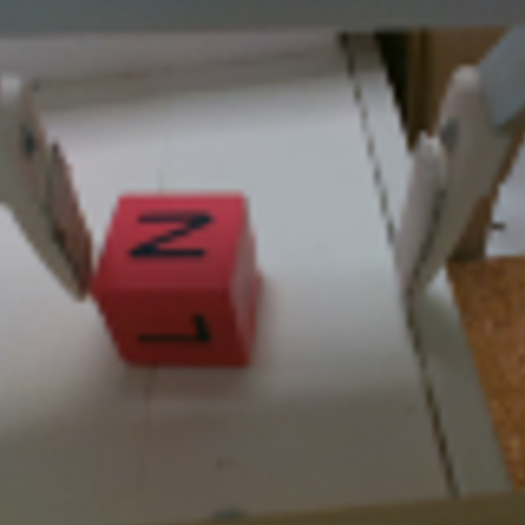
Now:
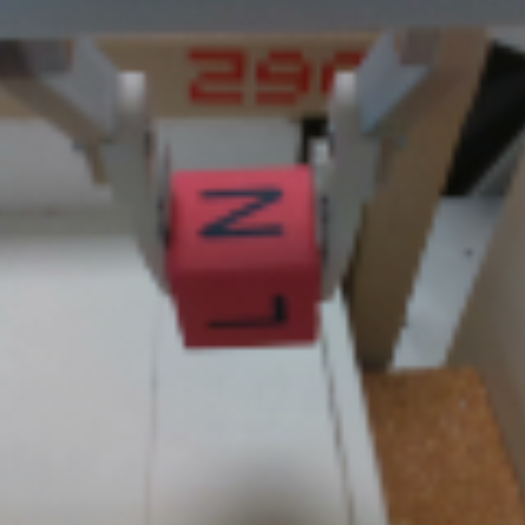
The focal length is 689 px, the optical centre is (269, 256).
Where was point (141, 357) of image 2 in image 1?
hidden
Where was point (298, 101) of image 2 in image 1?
out of view
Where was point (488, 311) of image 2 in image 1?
out of view
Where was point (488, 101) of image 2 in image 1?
out of view
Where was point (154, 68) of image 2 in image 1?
out of view
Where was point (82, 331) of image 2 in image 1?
hidden
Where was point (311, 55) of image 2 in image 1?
out of view
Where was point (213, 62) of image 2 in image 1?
out of view
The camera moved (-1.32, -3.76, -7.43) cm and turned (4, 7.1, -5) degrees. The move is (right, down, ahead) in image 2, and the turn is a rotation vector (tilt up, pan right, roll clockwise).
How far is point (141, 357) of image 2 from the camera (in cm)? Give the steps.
In image 1: hidden, so can't triangulate
Depth by eye ≈ 29.2 cm
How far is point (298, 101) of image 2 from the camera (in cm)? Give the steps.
In image 1: out of view, so can't triangulate
Depth by eye ≈ 30.4 cm
